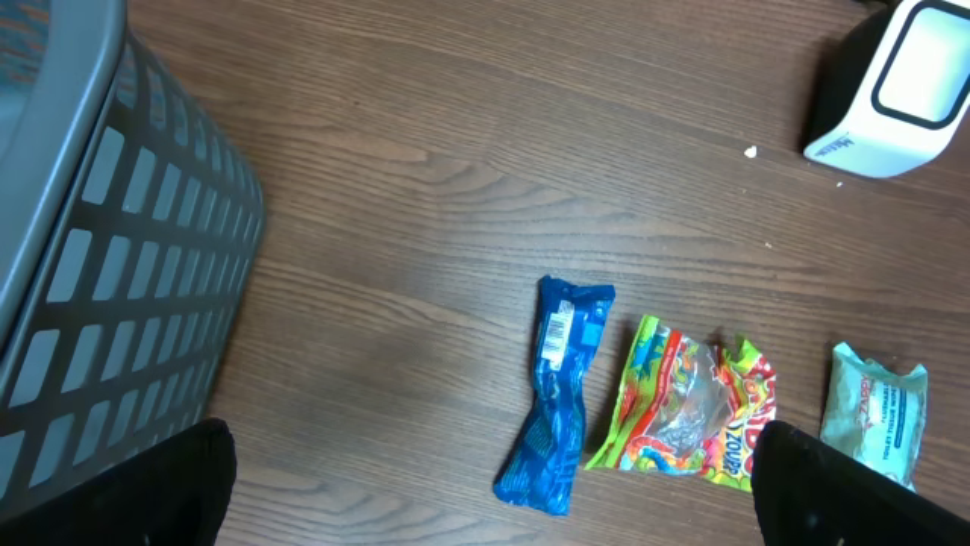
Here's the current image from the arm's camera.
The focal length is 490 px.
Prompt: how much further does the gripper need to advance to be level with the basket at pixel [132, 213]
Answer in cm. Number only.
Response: 12.4

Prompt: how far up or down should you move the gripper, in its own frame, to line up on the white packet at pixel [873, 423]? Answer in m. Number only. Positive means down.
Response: +0.209

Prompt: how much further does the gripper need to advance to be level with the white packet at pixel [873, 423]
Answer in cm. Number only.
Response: 23.0

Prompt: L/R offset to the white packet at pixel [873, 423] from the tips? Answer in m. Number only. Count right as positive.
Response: +0.313

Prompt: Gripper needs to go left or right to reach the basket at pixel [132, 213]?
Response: left

